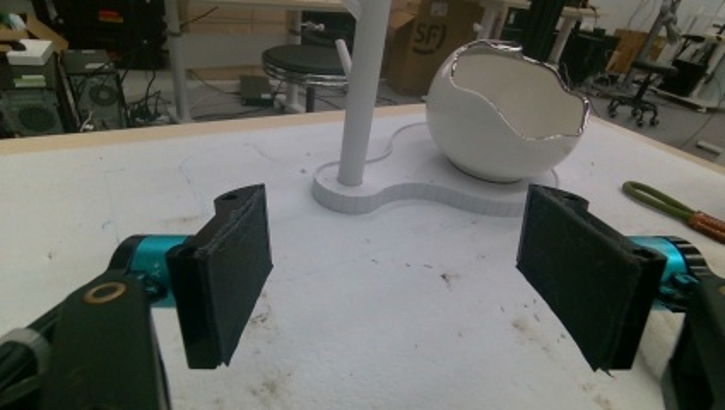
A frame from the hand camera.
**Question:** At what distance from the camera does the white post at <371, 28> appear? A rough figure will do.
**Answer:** about 9 inches

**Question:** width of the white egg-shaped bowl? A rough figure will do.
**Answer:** about 5 inches

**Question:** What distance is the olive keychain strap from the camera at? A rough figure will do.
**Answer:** about 13 inches

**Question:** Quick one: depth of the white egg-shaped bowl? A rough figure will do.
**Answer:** about 14 inches

